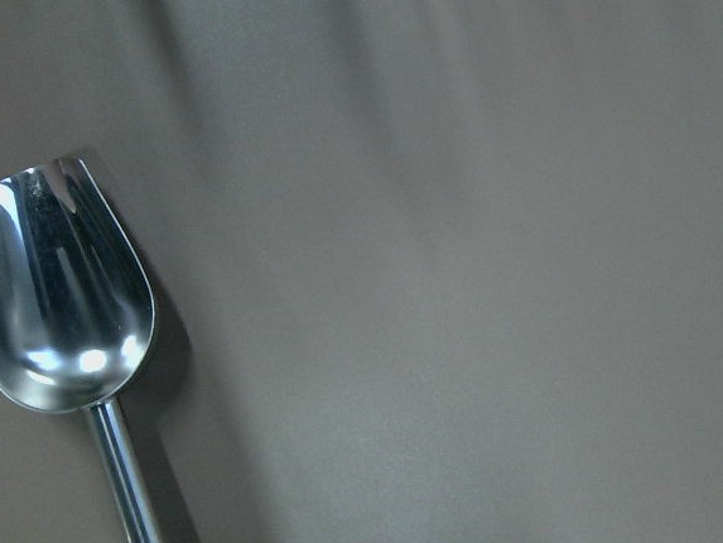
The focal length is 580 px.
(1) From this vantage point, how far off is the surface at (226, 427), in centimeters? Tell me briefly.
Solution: I'd estimate 37.0 centimeters.
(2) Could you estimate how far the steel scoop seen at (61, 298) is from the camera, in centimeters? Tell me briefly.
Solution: It's roughly 33.8 centimeters from the lens.
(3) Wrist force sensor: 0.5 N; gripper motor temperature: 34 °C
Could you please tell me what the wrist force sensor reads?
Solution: The wrist force sensor reads 0.5 N.
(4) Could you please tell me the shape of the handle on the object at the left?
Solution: Long, straight and rod-like
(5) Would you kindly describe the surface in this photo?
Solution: A plain, smooth grey surface
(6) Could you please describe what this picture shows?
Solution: A shiny metal scoop with a handle lies at the left side of a plain grey surface, with soft shadows around it.
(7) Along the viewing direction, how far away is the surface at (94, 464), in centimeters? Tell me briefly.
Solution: Estimated at 36.7 centimeters.
